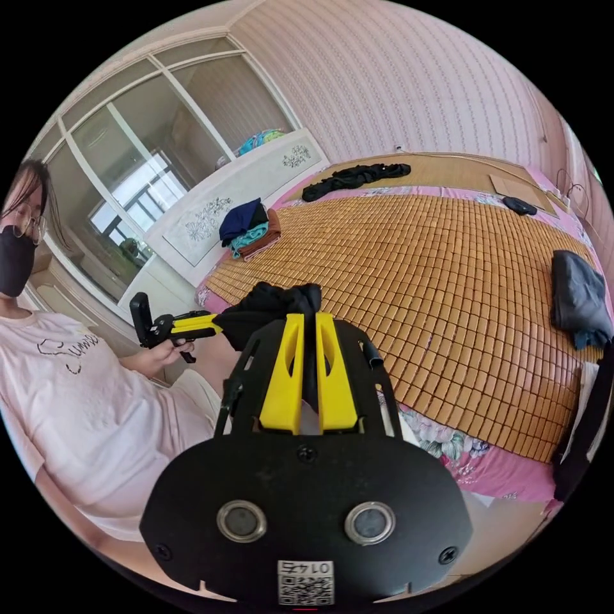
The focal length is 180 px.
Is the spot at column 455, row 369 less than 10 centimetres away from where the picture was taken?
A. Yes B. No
B. No
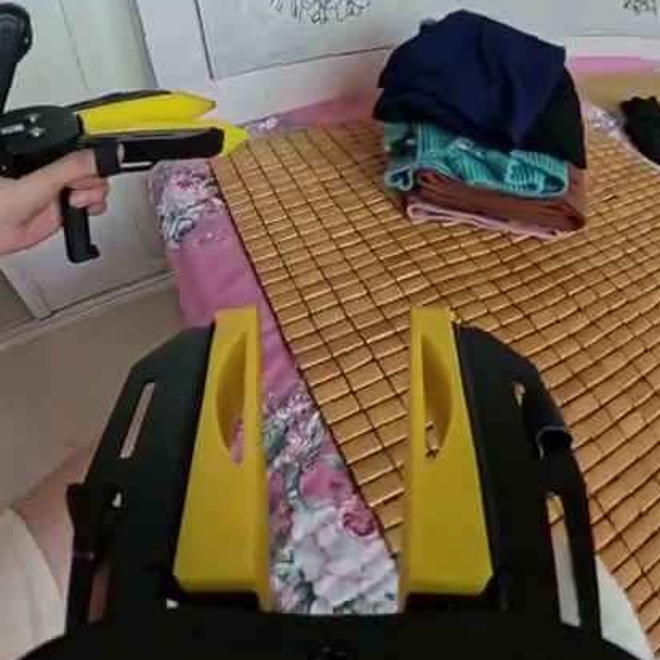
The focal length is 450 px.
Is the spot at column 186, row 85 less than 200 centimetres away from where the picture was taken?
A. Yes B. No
A. Yes
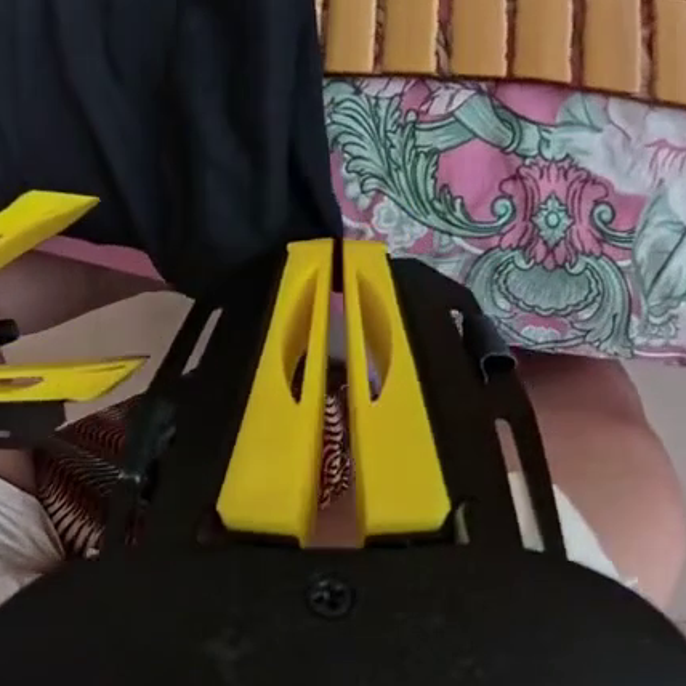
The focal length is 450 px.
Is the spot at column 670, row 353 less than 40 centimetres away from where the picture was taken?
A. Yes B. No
A. Yes
